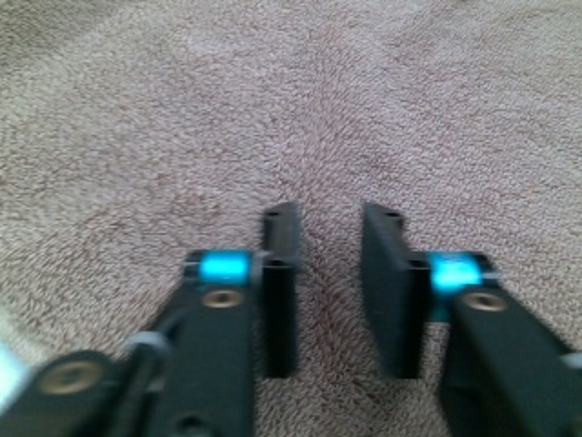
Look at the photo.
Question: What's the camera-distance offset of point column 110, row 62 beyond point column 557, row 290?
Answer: by 2.1 inches

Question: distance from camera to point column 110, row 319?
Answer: The camera is 3.6 inches from point column 110, row 319.

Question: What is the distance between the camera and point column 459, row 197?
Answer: It's 5.0 inches away.

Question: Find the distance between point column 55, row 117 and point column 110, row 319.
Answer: The distance is about 3.4 inches.

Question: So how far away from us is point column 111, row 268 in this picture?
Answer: Looks like 3.9 inches.

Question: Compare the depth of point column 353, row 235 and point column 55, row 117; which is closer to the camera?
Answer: point column 353, row 235

